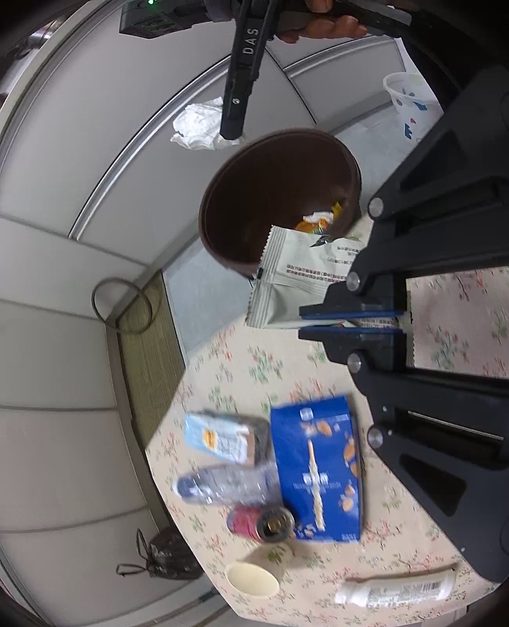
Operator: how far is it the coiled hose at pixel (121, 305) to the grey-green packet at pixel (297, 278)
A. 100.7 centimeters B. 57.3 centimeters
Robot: A.
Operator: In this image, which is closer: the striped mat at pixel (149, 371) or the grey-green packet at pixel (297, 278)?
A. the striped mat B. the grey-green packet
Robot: B.
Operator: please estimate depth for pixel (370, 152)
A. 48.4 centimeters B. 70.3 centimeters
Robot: A.
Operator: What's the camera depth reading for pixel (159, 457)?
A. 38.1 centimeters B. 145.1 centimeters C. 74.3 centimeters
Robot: A.
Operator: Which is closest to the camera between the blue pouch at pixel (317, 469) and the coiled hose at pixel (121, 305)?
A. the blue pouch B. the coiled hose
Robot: A.
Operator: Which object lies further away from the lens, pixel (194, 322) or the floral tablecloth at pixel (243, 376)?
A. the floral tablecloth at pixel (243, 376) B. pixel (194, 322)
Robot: B.
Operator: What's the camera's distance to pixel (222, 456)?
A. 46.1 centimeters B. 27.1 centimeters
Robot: B.
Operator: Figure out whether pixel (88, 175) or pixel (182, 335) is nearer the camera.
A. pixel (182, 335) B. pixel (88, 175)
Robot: B.
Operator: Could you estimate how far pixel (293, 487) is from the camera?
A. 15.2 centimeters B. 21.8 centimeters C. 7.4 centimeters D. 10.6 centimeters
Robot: B.
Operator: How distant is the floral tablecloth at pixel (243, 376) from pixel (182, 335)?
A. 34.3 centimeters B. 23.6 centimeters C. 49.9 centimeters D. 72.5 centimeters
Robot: C.
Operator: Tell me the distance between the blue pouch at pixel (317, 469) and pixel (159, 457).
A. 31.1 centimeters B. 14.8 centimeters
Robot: A.
